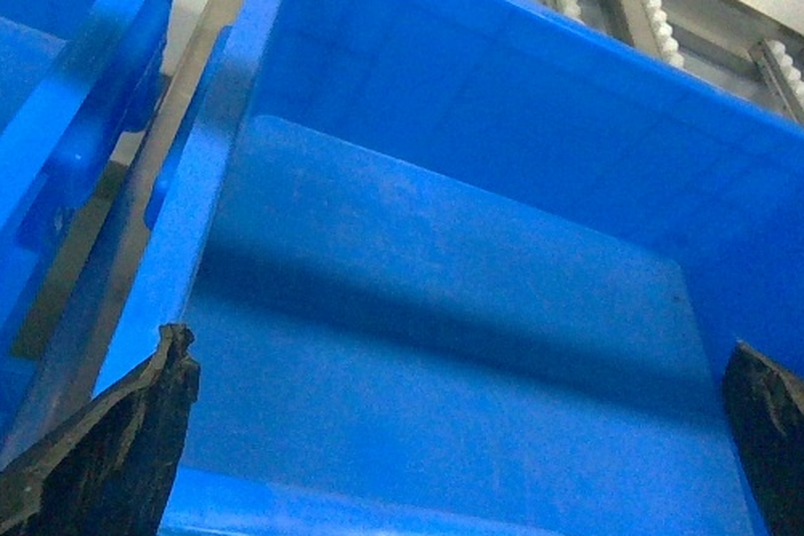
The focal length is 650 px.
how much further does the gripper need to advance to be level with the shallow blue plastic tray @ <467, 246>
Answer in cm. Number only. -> 33.3
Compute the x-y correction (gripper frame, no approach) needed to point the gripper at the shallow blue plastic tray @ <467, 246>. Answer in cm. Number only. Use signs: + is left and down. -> (-3.6, 18.9)
